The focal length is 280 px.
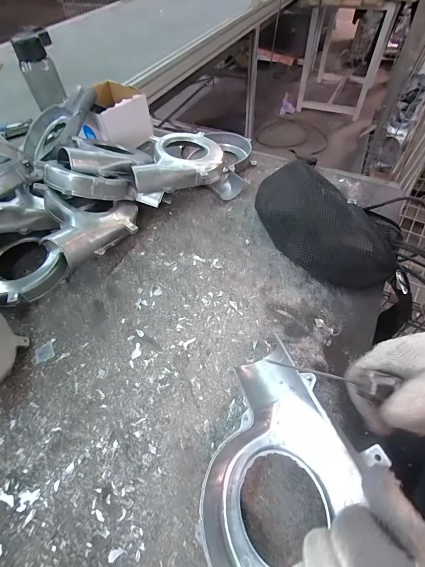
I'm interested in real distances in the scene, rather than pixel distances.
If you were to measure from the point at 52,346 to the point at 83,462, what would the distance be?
15.5cm

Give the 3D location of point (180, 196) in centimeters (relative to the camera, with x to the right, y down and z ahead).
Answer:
(-6.3, -17.5, 56.7)

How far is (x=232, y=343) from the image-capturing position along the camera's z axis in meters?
0.38

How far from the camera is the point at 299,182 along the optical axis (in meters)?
0.45

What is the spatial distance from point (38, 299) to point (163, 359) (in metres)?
0.22

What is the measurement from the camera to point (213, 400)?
0.33m

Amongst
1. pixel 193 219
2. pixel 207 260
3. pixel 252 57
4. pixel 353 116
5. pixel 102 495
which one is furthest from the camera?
pixel 353 116

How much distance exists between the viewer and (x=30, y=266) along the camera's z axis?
47.1cm

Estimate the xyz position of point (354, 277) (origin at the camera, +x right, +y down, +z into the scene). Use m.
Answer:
(0.205, -0.009, 0.405)

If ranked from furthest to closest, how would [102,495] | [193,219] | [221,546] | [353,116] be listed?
[353,116] → [193,219] → [102,495] → [221,546]

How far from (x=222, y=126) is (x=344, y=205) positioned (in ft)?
6.45

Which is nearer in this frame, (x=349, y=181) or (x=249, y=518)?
(x=249, y=518)

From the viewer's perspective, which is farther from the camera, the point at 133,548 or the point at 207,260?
the point at 207,260

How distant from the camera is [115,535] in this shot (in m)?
0.26

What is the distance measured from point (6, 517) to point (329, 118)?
8.311 feet

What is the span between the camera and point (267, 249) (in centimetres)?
47.0

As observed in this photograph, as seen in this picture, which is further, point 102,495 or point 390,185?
point 390,185

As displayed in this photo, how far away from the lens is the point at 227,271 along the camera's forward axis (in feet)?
1.47

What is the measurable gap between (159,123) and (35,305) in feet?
6.67

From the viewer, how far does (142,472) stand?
293mm

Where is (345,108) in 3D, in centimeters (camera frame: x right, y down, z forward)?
(99.5, -130.5, 210.4)

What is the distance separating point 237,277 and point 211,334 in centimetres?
10.5

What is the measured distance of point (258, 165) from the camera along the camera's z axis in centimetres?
60.6
